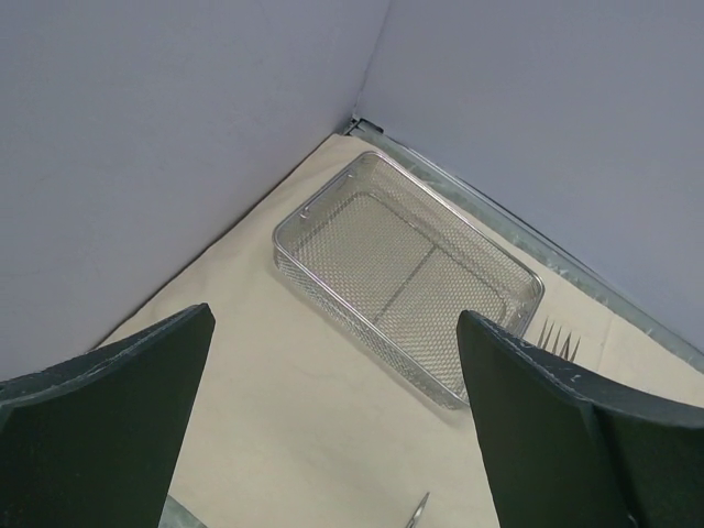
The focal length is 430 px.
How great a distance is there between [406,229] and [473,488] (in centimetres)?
38.9

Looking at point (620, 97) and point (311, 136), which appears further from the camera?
point (311, 136)

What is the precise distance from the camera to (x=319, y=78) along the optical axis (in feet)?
1.98

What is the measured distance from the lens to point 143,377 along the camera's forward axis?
102 mm

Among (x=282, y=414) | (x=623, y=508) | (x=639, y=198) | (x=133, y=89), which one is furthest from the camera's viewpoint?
(x=639, y=198)

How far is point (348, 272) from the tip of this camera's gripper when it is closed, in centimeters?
49.3

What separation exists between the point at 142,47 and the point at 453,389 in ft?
1.73

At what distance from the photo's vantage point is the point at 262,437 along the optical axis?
503 mm

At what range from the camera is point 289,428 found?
1.689 ft

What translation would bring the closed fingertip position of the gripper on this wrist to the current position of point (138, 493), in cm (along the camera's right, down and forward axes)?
(-4.4, 3.6, -4.9)

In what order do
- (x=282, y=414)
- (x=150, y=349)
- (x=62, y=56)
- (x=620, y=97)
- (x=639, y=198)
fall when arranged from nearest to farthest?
(x=150, y=349), (x=62, y=56), (x=282, y=414), (x=620, y=97), (x=639, y=198)

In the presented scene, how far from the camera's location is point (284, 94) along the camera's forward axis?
545 mm

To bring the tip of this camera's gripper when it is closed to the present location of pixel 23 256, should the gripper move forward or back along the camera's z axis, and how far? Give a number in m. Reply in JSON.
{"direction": "forward", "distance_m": 0.188}

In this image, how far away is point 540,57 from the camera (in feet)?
1.95

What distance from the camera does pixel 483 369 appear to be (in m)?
0.12

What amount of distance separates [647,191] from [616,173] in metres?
0.05

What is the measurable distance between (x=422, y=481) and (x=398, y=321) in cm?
20.9

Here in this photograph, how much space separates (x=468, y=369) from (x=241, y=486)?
42.6cm

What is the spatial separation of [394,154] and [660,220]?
447 millimetres

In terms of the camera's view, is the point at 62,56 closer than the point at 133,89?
Yes

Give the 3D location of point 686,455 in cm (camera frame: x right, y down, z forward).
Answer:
(3.9, 2.2, 4.9)

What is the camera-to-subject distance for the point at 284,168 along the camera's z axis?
0.70m

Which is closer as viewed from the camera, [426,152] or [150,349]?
[150,349]

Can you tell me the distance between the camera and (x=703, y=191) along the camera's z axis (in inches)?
23.40

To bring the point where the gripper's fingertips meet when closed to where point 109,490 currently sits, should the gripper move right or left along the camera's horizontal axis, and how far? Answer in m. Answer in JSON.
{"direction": "left", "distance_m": 0.044}

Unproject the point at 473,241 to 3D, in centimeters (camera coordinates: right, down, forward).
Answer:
(20.4, -4.2, 71.4)

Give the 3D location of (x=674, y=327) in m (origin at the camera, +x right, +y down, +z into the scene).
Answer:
(0.583, 0.108, 0.764)
